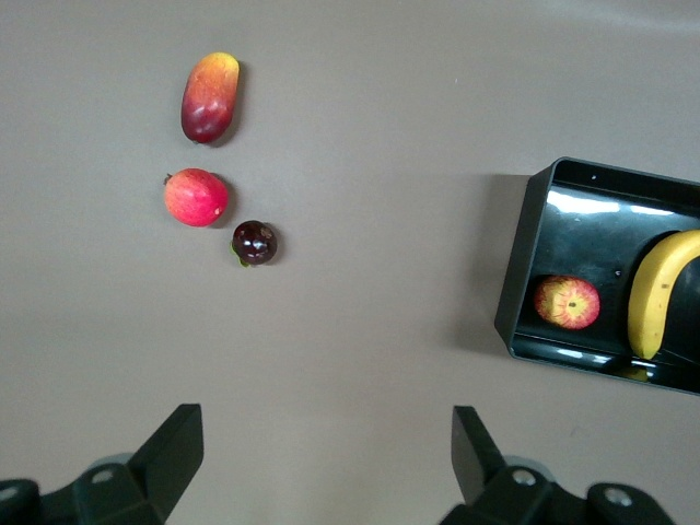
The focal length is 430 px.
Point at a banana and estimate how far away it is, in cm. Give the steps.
Pixel: (656, 290)
Endpoints: (632, 348), (681, 232)
Size in pixels = sqrt((681 - 632)^2 + (348 - 232)^2) = 126 px
Real size ≈ 16.6 cm
Depth = focal length * real size / size in pixels = 430 * 16.6 / 126 = 56.7 cm
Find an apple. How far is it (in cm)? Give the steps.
Pixel: (568, 303)
Endpoints: (566, 276), (566, 328)
Size in pixels = 328 - 276 = 52 px
Real size ≈ 6.7 cm
Depth = focal length * real size / size in pixels = 430 * 6.7 / 52 = 55.4 cm
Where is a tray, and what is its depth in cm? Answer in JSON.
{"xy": [523, 273], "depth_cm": 51.3}
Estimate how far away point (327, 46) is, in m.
0.574
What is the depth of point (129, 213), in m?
0.617
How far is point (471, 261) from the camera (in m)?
0.597
